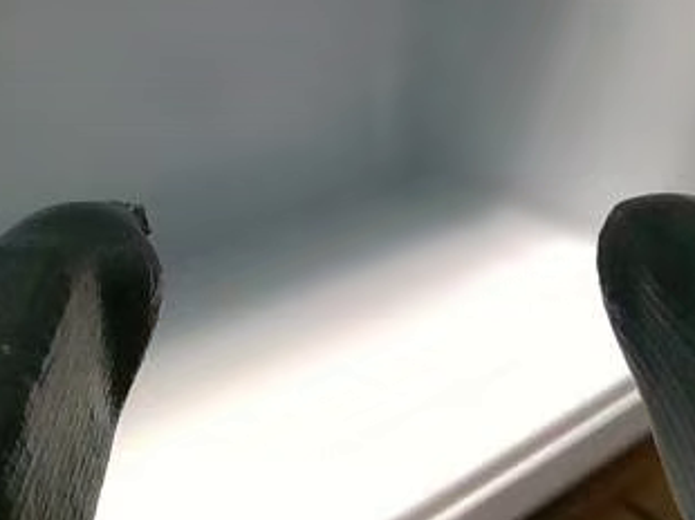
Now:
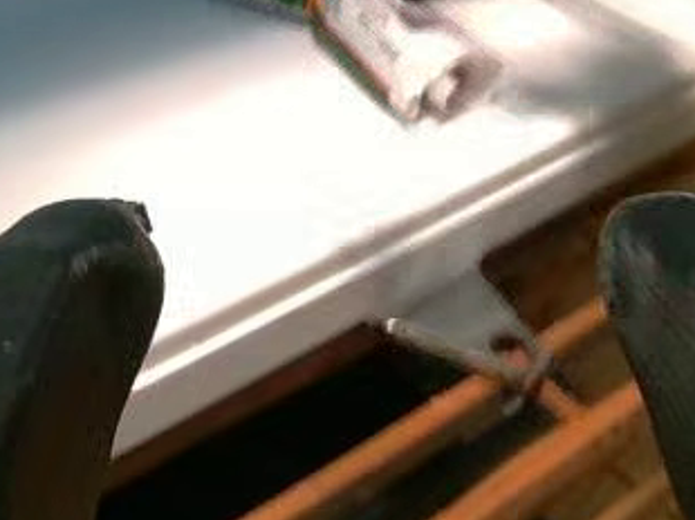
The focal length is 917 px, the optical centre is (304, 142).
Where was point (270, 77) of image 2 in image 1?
[249, 371]
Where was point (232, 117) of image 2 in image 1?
[210, 420]
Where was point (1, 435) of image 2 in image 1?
on the gripper
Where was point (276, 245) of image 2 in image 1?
out of view
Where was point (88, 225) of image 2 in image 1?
on the gripper
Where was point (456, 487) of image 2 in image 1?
out of view
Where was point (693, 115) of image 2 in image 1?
hidden
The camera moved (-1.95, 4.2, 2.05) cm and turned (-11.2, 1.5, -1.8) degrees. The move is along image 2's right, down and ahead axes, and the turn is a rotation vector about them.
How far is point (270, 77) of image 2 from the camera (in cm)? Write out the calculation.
In image 1: (249, 371)
Lens distortion: small
With the camera's turn undone = (249, 371) rotated by (11.2, -1.5, 1.8) degrees = (222, 185)
Shift in y = 185 - 77 = 108 px
Pixels from centre = 185 - 142 = 43 px
Depth = (focal length * move down - pixels from centre * move ahead) / shift = (917 * 4.2 - 43 * 2.05) / 108 = (3851.4 - 88.15) / 108 = 3763.25 / 108 = 34.8 cm
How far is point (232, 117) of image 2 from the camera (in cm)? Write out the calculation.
In image 1: (210, 420)
Lens distortion: small
With the camera's turn undone = (210, 420) rotated by (11.2, -1.5, 1.8) degrees = (184, 230)
Shift in y = 230 - 117 = 113 px
Pixels from centre = 230 - 142 = 88 px
Depth = (focal length * move down - pixels from centre * move ahead) / shift = (917 * 4.2 - 88 * 2.05) / 113 = (3851.4 - 180.4) / 113 = 3671 / 113 = 32.5 cm
